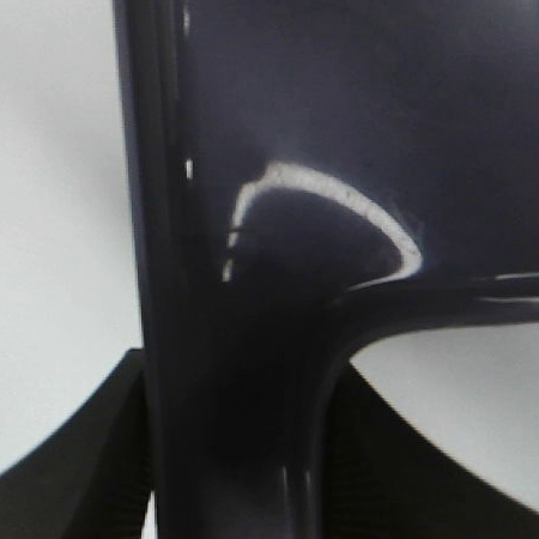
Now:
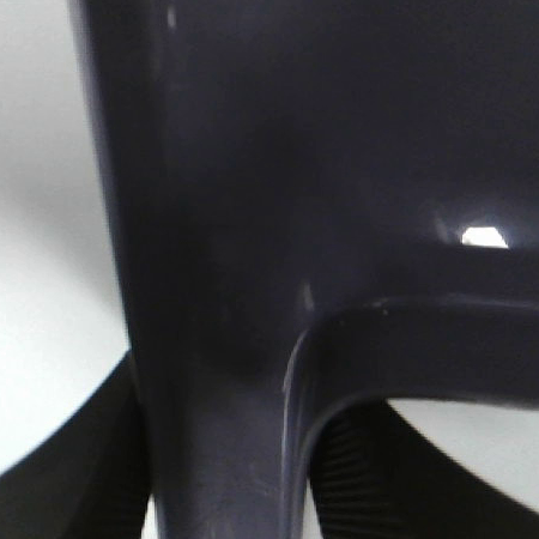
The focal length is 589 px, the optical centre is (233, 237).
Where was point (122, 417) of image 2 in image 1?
on the gripper
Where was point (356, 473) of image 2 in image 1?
on the gripper
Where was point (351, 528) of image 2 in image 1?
on the gripper
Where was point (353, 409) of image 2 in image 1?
on the gripper
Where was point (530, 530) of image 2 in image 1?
on the gripper
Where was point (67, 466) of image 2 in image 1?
on the gripper
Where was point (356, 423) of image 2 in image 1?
on the gripper
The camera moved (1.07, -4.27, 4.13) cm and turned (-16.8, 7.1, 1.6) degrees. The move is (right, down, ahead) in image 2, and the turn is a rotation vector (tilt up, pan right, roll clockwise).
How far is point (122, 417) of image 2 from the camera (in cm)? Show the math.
Same point in image 1: it moves with the camera, so can't triangulate
Depth by eye ≈ 9.0 cm
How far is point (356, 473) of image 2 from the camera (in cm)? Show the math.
Same point in image 1: it moves with the camera, so can't triangulate
Depth by eye ≈ 8.7 cm
